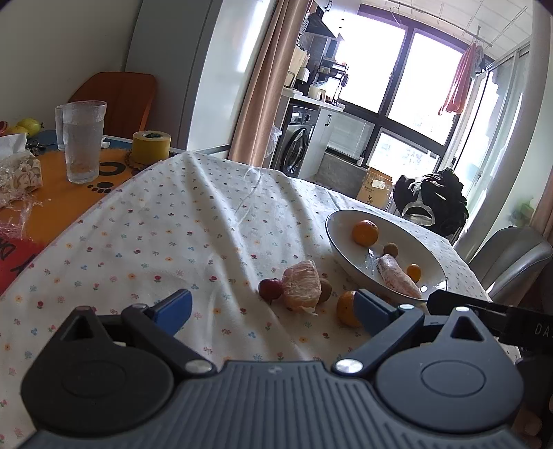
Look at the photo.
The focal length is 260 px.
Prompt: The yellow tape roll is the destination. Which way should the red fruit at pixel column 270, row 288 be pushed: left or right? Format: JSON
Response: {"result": "left"}

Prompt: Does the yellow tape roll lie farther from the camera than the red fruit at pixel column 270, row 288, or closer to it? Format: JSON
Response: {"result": "farther"}

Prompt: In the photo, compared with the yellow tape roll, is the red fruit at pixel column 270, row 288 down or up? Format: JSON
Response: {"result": "down"}

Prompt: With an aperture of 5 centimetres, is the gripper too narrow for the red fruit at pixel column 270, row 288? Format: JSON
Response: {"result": false}

